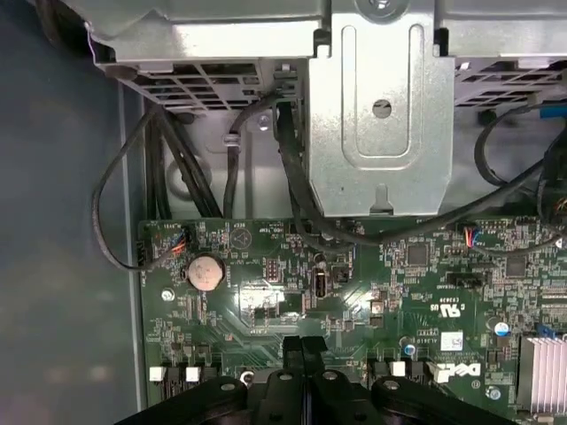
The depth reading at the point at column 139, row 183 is 20.9 centimetres.
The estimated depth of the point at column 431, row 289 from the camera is 20.6 centimetres.
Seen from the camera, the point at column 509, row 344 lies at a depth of 20.9 centimetres.
